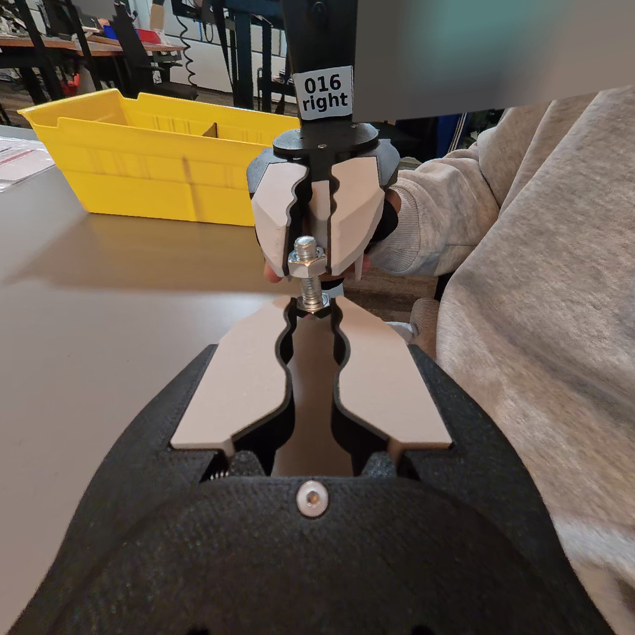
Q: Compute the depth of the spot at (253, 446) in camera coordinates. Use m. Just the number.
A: 0.068
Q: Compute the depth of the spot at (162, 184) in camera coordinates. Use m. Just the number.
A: 0.314
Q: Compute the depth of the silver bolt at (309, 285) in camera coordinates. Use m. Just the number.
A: 0.123
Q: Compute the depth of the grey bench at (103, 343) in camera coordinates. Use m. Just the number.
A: 0.207
